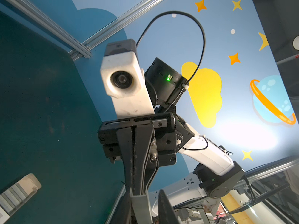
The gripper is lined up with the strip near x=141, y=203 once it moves 0.2cm to the left and 1.2cm down.
